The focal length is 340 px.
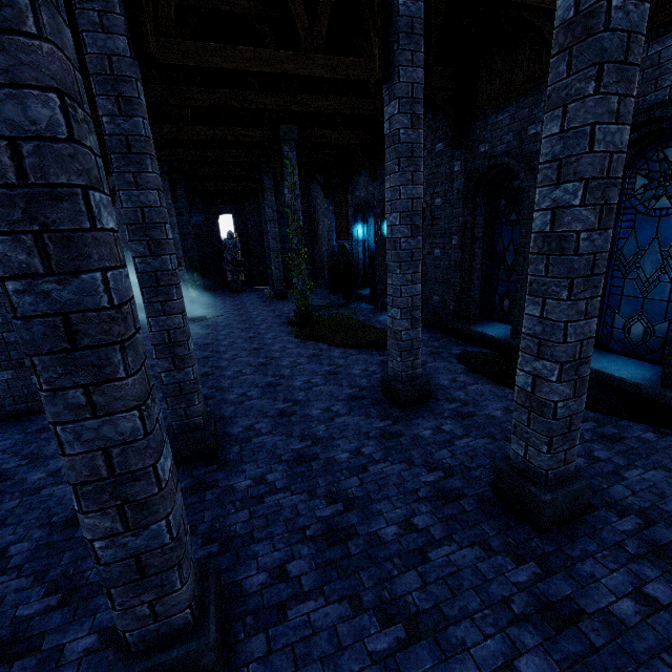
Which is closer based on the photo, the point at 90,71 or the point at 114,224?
the point at 114,224

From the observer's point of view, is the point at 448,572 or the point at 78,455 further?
the point at 448,572

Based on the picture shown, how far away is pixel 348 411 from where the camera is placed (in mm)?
6531

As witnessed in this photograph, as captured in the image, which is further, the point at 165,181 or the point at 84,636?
the point at 165,181

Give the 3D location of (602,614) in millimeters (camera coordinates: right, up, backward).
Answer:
(2288, -2397, -2889)

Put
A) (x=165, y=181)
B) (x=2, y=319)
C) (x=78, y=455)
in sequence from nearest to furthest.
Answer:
(x=78, y=455)
(x=2, y=319)
(x=165, y=181)

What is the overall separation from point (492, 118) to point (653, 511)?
8242 mm

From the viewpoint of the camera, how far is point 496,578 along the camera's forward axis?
10.7ft

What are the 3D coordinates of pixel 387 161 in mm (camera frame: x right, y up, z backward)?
(864, 2906, -5586)

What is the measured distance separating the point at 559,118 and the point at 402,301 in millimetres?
3438

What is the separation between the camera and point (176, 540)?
7.68 feet

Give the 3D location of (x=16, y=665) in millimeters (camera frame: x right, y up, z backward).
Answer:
(-2676, -2755, -2812)

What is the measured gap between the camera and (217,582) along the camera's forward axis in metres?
3.08

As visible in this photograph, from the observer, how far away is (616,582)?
314cm

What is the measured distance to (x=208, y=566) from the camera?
300 cm

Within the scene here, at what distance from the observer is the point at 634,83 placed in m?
2.68

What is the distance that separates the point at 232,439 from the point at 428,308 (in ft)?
26.6

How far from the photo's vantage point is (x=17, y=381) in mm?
6969

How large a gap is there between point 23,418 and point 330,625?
7829mm

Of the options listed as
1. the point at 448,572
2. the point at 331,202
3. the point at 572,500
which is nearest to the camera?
the point at 448,572

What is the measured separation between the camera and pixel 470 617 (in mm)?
2932

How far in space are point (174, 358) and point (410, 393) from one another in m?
4.12

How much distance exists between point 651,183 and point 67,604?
9742 mm
